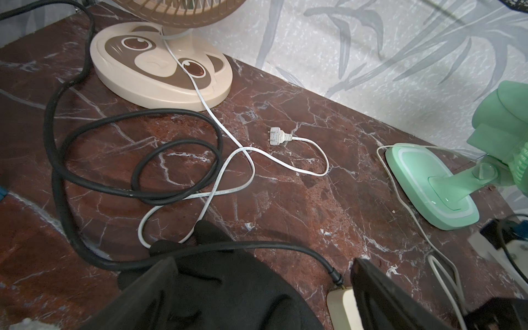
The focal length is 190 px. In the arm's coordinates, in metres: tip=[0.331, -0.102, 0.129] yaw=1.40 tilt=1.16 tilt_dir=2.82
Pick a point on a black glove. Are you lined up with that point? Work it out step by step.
Black glove: pixel (223, 285)
Going straight down, the gripper lands at: (224, 291)
Error right in the image ≈ -0.001 m
Error up in the image ≈ 0.005 m
Image right, in the arm's axes = (cos(yaw), sin(yaw)) = (cos(1.40), sin(1.40)) = (0.170, 0.985)
Image up, in the arm's axes = (-sin(yaw), cos(yaw)) = (-0.985, 0.170)
Move = error right * image right + error up * image up = -0.001 * (0.170, 0.985) + 0.005 * (-0.985, 0.170) = (-0.005, 0.000) m
Goal = tip + move = (0.331, -0.102) + (-0.005, 0.000) = (0.326, -0.102) m
Distance to move = sqrt((-0.005)^2 + 0.000^2) = 0.005 m
Lined up (within 0.02 m)? 0.005 < 0.02, so yes
